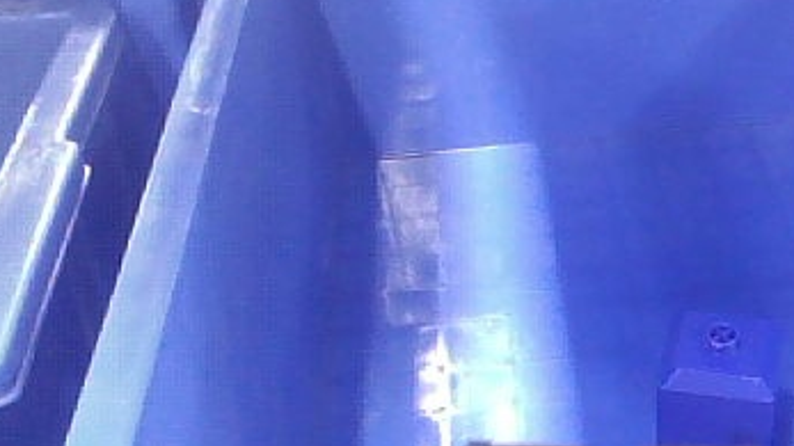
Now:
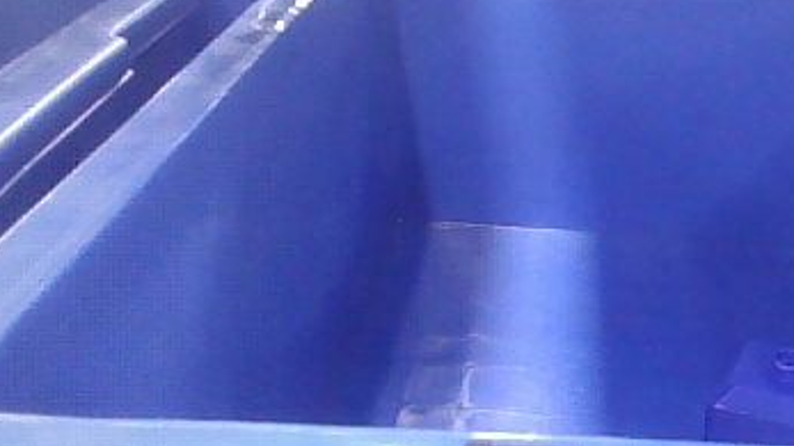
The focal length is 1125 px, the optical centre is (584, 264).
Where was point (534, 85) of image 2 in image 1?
[455, 19]
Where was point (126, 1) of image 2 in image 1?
[61, 79]
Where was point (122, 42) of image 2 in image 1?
[73, 146]
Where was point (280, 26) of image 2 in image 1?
[217, 102]
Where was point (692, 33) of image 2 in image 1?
out of view
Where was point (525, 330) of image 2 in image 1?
[486, 271]
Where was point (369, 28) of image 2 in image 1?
[288, 14]
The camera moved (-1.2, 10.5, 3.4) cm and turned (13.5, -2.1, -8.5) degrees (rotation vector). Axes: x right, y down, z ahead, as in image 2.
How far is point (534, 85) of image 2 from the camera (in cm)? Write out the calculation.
In image 1: (455, 19)
Lens distortion: small
Corrected for the turn = (455, 19) rotated by (-13.5, 2.1, 8.5) degrees = (516, 274)
Shift in y = 274 - 85 = 189 px
Pixels from centre = 274 - 264 = 10 px
Depth = (focal length × move down - pixels from centre × move ahead) / shift = (1125 × 10.5 - 10 × 3.4) / 189 = (11812.5 - 34) / 189 = 11778.5 / 189 = 62.3 cm
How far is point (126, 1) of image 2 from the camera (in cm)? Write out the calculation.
In image 1: (61, 79)
Lens distortion: small
Corrected for the turn = (61, 79) rotated by (-13.5, 2.1, 8.5) degrees = (132, 276)
Shift in y = 276 - 1 = 275 px
Pixels from centre = 276 - 264 = 12 px
Depth = (focal length × move down - pixels from centre × move ahead) / shift = (1125 × 10.5 - 12 × 3.4) / 275 = (11812.5 - 40.8) / 275 = 11771.7 / 275 = 42.8 cm
